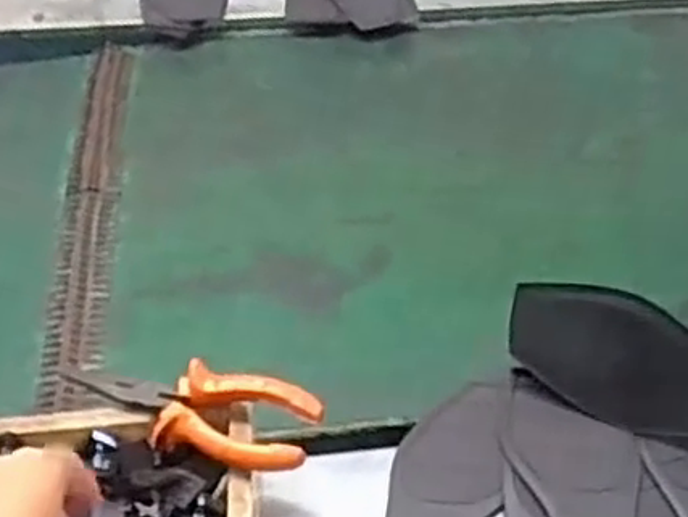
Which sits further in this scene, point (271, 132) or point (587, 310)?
point (271, 132)

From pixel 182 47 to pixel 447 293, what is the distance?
43.8cm

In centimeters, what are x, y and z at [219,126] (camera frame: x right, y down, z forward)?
(-11.3, -12.1, 93.9)

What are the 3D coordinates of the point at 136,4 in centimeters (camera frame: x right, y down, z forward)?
(-22.5, -27.7, 112.5)

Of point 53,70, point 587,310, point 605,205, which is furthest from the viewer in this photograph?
point 53,70

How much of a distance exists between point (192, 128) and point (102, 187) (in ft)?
0.36

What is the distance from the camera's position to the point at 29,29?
40.98 inches

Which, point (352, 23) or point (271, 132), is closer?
point (271, 132)

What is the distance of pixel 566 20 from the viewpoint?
1116 millimetres

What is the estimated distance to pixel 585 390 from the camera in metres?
0.63

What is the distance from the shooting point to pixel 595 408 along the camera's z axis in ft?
2.05

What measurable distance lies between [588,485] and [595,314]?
4.23 inches

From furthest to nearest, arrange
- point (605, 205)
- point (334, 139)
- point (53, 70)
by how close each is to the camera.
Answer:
point (53, 70) > point (334, 139) > point (605, 205)

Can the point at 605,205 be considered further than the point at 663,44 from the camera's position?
No

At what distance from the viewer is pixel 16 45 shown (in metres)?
1.04

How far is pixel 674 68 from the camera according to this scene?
107.2 cm

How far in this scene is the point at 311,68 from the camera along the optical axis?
1.02 metres

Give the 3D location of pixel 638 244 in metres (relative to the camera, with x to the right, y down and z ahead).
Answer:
(0.237, -0.012, 0.799)

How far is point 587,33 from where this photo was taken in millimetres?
1104

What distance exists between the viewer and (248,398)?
55.8 centimetres

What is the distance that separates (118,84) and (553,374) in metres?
0.56

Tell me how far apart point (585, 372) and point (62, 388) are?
352mm

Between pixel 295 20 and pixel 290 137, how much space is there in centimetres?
21.1
